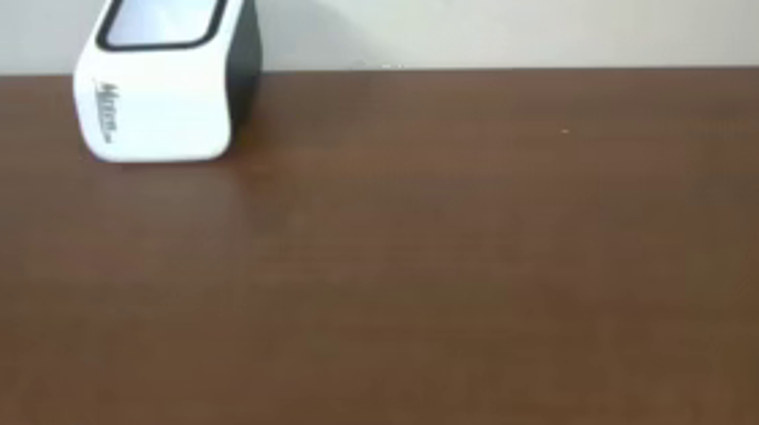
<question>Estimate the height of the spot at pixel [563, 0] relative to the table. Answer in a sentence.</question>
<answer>Its height is 4.9 centimeters.</answer>
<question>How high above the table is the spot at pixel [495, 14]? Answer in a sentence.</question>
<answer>Its height is 4.1 centimeters.</answer>
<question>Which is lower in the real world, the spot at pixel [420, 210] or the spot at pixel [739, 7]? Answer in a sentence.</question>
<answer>It's the spot at pixel [420, 210].</answer>
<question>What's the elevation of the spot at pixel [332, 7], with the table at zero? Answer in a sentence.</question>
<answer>It's 4.8 centimeters up.</answer>
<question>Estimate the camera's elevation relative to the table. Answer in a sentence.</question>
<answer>The camera is at 24.7 centimeters.</answer>
